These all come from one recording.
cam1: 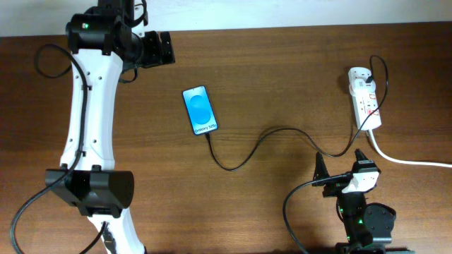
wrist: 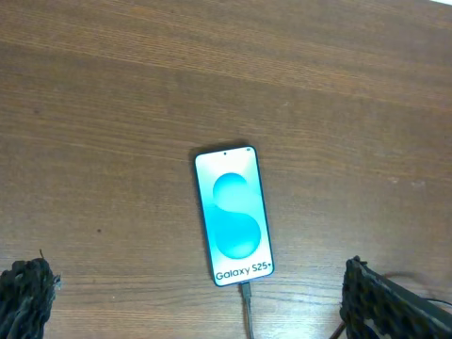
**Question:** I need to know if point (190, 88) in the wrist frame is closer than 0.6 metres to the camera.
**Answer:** yes

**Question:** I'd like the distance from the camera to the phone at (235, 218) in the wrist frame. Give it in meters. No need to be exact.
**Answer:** 0.36 metres or so.

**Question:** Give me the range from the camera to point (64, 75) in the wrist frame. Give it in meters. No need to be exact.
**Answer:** Roughly 0.32 metres.

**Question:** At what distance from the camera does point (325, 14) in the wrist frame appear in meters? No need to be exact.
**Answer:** 0.40 metres.

